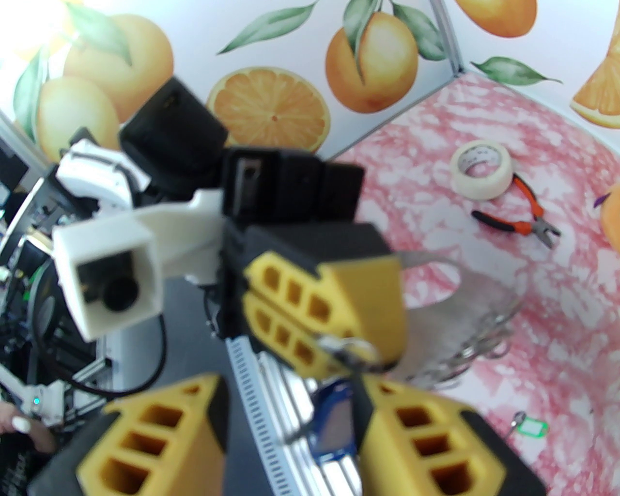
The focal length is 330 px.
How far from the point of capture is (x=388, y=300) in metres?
0.104

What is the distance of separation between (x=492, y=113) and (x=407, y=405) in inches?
28.19

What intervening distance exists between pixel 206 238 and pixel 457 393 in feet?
1.205

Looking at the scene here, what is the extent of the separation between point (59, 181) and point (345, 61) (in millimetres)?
641

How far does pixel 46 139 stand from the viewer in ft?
1.759

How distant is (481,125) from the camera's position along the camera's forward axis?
0.557m

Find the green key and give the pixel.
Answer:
(531, 428)

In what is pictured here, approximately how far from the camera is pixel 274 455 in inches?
15.46

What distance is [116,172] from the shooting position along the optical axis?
299 mm

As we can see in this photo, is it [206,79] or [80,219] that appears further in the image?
[206,79]

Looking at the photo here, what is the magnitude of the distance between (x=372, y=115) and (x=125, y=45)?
0.618m

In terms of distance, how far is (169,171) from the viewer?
0.189 metres

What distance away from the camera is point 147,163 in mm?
183

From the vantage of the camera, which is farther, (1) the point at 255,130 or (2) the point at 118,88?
(1) the point at 255,130

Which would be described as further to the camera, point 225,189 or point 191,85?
point 191,85

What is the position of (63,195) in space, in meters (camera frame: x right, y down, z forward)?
(-0.301, -0.051, 0.344)

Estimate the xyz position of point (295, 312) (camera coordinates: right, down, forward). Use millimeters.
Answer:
(2, 28, 113)

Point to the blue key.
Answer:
(333,421)

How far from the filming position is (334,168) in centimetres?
14.9
